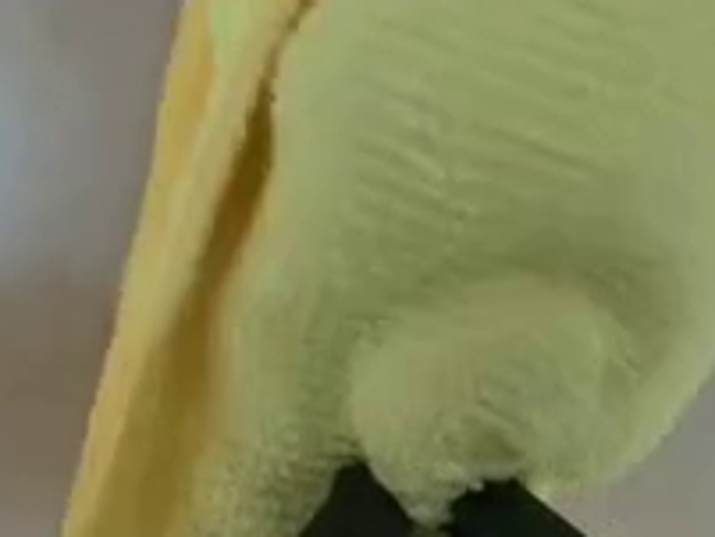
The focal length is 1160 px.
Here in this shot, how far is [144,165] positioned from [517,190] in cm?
6.5

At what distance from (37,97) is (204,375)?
0.057 metres

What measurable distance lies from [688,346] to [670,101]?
2.3 centimetres

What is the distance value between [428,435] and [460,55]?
0.032 metres

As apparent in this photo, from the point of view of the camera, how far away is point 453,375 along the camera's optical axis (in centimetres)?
9.7

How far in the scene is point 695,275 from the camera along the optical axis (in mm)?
107

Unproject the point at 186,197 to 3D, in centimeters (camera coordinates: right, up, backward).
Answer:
(-1.6, 0.7, -10.7)

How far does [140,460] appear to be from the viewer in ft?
0.365

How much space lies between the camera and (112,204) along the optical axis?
0.493ft

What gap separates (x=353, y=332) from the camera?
0.101 m

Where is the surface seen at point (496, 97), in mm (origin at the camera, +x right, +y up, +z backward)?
(12, 14, -99)

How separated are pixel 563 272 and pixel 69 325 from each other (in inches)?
2.94

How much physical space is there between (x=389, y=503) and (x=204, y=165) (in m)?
0.035

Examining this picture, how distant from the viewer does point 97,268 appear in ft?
0.495

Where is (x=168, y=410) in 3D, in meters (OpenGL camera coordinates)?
(-0.018, -0.014, -0.110)

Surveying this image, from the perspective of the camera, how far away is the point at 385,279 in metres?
0.100

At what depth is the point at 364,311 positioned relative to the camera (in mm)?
101

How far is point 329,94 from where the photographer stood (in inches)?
3.90
